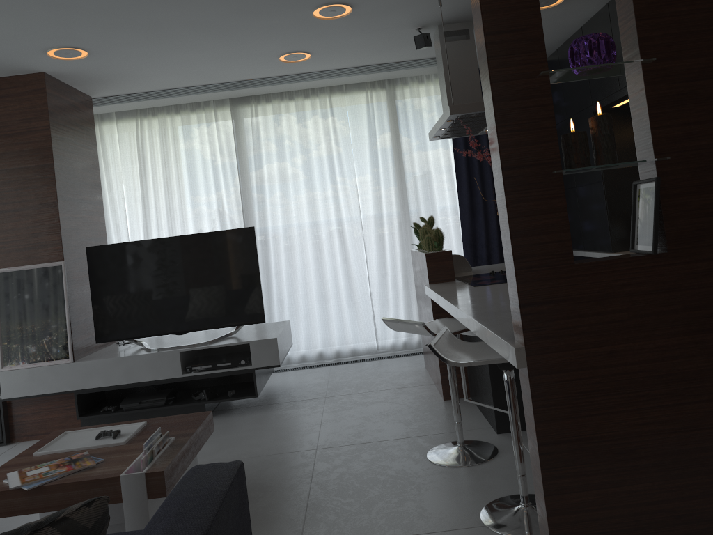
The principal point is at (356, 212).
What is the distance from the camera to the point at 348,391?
453cm

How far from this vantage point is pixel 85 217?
4736 mm

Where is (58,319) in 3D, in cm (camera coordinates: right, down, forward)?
(-207, 74, 426)

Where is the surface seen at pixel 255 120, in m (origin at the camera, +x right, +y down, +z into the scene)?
(-0.95, -0.87, 5.79)

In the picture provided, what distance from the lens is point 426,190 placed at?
5.78 meters

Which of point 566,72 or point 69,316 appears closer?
point 566,72

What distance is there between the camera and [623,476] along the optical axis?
1.77 metres

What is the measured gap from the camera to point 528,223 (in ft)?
5.89

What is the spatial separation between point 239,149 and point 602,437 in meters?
4.61

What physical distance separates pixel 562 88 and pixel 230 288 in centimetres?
331

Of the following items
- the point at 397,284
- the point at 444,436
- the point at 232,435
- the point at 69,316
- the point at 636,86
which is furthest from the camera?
the point at 397,284

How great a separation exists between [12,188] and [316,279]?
264cm

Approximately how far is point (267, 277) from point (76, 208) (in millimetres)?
1807

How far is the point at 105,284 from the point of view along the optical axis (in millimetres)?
4448

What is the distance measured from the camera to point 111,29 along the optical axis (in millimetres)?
3726

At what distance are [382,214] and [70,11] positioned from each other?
10.6 ft

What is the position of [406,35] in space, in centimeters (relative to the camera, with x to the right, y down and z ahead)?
(37, -130, 452)

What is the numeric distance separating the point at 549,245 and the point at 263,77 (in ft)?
12.7

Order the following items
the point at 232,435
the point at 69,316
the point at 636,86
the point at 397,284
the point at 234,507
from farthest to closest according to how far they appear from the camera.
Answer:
the point at 397,284 → the point at 69,316 → the point at 232,435 → the point at 636,86 → the point at 234,507

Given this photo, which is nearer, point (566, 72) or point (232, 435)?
point (566, 72)

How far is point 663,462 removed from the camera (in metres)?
1.77

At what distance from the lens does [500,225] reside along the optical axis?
74.3 inches
